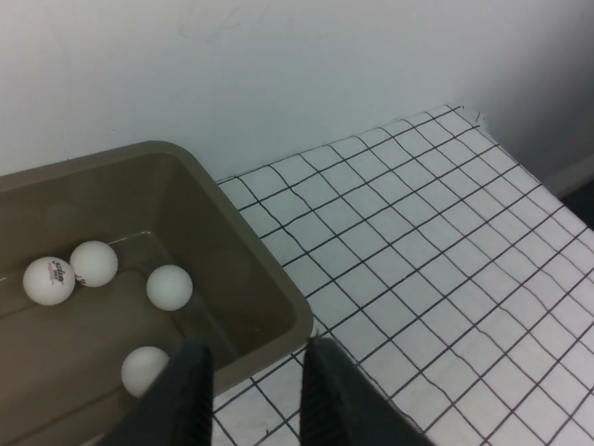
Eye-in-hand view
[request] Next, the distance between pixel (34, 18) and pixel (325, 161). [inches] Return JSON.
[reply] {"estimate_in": 16.3}
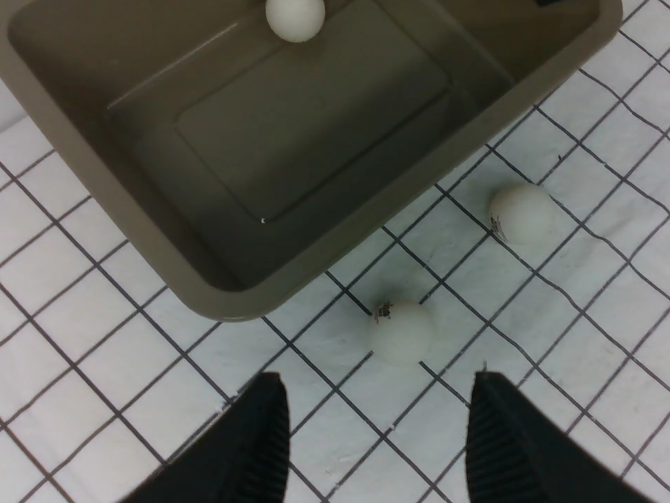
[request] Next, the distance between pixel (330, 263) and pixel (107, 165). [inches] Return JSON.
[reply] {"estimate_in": 4.8}
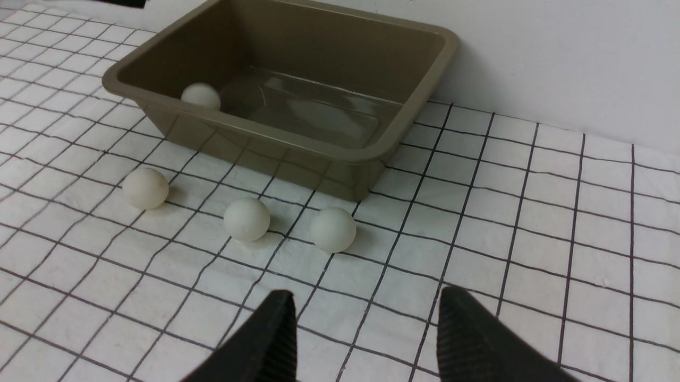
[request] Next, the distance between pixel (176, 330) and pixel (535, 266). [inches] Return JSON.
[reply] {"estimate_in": 10.6}
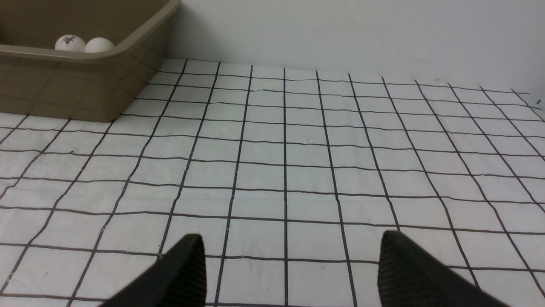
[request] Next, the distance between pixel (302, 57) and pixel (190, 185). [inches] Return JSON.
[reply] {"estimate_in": 11.6}
